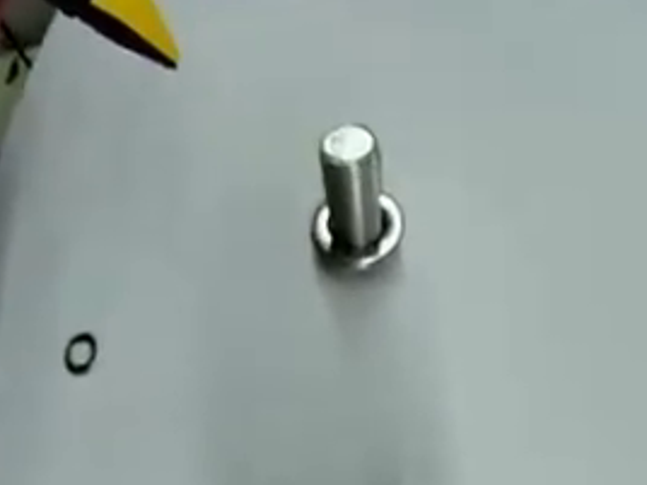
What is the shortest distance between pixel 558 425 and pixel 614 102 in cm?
19.1

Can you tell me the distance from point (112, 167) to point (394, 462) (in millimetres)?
210

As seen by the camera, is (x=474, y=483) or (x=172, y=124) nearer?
(x=474, y=483)

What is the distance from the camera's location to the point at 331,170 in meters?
0.16

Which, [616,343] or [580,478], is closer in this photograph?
[580,478]

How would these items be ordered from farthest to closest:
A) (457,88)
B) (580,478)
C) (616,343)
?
1. (457,88)
2. (616,343)
3. (580,478)

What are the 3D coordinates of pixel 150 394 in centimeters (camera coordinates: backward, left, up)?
(-19.6, 7.2, -5.9)

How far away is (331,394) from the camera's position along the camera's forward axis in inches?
7.36

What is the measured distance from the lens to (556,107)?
0.827ft

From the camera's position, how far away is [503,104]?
0.26 metres

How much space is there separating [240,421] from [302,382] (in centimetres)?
2.9

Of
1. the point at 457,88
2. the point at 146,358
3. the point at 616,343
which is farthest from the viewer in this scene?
the point at 457,88

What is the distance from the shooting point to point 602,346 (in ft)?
0.60

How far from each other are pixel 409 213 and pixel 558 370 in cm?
9.3

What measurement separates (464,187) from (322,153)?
9.2 cm

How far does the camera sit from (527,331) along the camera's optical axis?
190mm

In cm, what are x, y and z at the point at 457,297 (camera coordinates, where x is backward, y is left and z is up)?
(-20.1, -5.4, -2.2)

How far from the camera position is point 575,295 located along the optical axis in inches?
7.72

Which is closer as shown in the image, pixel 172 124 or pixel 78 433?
pixel 78 433

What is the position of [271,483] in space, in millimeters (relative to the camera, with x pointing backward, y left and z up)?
(-172, 21, -87)

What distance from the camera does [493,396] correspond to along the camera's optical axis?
0.586ft

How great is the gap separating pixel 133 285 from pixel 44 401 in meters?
0.07

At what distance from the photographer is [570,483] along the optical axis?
0.516 ft
